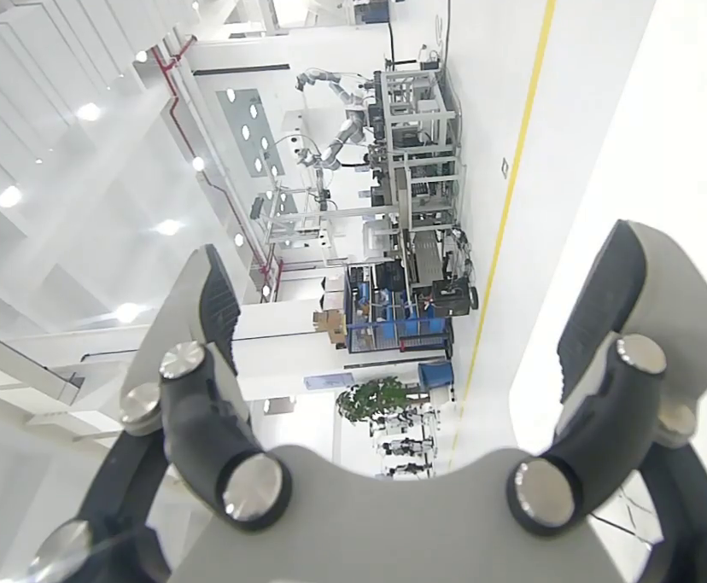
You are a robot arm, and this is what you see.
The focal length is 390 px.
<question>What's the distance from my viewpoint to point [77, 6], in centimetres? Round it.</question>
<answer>316 cm.</answer>
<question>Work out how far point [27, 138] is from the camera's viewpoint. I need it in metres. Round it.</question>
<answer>3.15 m.</answer>
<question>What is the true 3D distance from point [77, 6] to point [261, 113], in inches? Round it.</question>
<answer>120 in.</answer>
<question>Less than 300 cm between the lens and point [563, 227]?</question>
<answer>Yes.</answer>
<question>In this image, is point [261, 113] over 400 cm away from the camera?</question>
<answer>Yes.</answer>
